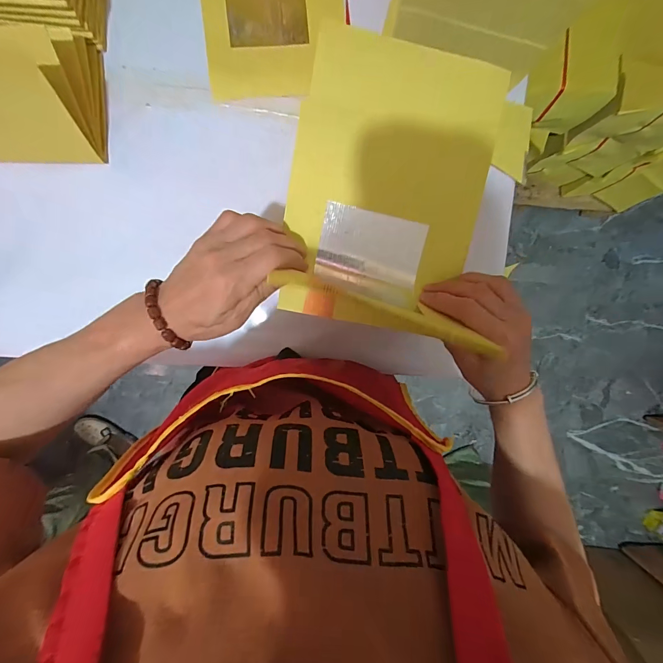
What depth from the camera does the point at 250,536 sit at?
5.80 inches

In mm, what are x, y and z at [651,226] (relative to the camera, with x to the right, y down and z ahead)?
(1265, -416, 1336)

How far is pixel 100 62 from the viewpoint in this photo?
0.38 m

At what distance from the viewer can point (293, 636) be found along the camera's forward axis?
12.6cm

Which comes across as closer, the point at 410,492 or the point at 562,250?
the point at 410,492

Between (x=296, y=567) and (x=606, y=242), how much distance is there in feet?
5.58

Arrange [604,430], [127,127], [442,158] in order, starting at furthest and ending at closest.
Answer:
[604,430] → [127,127] → [442,158]

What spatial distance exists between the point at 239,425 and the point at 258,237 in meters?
0.13

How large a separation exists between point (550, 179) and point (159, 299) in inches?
55.94

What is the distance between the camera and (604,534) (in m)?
1.57

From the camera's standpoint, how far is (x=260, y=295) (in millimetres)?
253

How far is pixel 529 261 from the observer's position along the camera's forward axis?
136.7 cm

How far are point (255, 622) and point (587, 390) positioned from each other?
5.830 ft

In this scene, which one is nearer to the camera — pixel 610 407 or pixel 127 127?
pixel 127 127

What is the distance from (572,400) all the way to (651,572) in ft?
2.59

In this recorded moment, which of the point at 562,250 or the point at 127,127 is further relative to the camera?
the point at 562,250

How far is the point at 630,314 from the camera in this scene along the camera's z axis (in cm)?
141.7

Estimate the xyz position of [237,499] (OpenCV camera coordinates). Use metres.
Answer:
(-0.043, 0.077, 0.156)

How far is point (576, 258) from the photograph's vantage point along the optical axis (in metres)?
1.37

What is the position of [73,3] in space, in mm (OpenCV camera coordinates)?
(-251, -321, 330)

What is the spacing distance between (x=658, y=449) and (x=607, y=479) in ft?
0.87

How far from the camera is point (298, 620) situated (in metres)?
0.13

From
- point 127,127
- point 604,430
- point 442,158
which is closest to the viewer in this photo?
point 442,158
